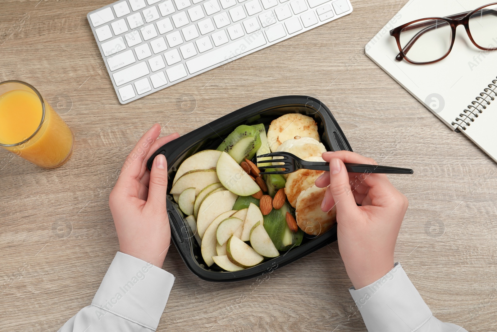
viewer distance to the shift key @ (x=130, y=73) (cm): 46
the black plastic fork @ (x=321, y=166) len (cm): 15
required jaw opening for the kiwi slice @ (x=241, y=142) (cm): 4
